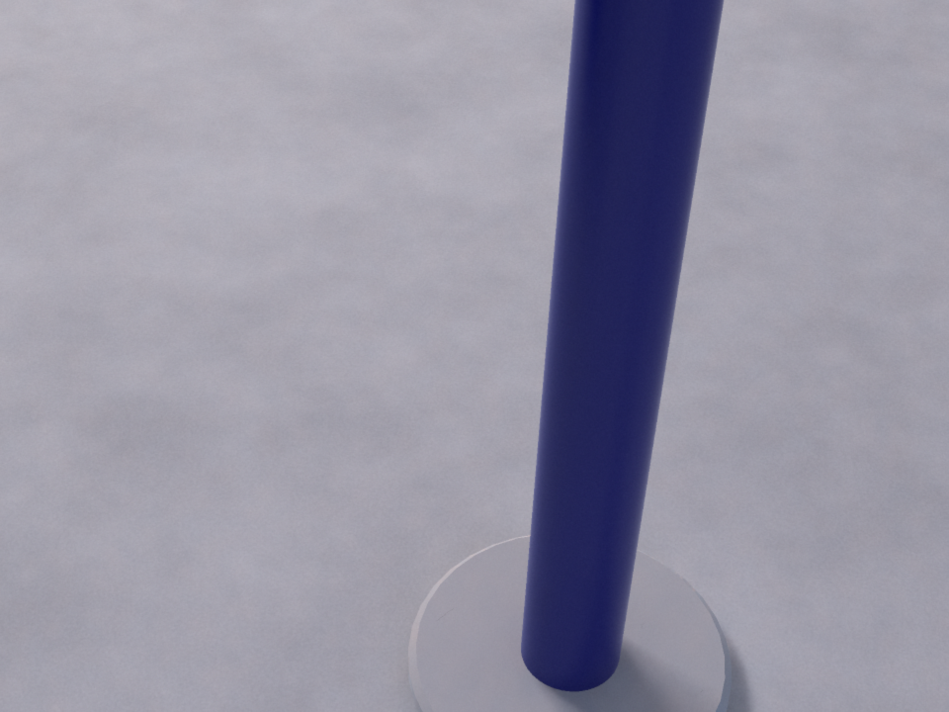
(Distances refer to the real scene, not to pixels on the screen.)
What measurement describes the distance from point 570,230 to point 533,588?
10.8cm

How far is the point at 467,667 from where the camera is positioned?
1.206 ft

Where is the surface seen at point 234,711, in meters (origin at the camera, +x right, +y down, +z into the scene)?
(-0.060, 0.089, 0.365)

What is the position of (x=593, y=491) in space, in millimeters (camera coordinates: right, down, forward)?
(26, 30, 315)

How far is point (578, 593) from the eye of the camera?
0.338 metres

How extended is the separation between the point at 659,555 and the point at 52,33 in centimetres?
36.5

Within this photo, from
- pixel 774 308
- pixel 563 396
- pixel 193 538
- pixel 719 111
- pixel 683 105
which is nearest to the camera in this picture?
pixel 683 105

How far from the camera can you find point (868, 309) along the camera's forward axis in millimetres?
493

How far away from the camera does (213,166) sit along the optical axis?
0.544 metres

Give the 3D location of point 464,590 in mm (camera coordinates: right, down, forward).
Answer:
(-3, 62, 386)

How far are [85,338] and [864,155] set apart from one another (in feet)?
0.989

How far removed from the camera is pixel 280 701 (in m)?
0.368

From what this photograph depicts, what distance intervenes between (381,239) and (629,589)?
8.02 inches

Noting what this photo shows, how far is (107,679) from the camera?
0.371m

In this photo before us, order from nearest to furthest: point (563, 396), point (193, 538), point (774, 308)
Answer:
1. point (563, 396)
2. point (193, 538)
3. point (774, 308)

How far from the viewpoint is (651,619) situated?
0.381m

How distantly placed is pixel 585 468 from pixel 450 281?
196mm

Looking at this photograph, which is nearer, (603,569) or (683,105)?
(683,105)

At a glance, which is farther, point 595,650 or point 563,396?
point 595,650

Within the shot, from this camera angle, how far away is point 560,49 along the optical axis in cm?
61.7

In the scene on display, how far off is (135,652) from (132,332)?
0.422 feet

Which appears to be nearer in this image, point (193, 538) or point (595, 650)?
point (595, 650)

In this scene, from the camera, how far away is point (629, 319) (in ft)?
0.926
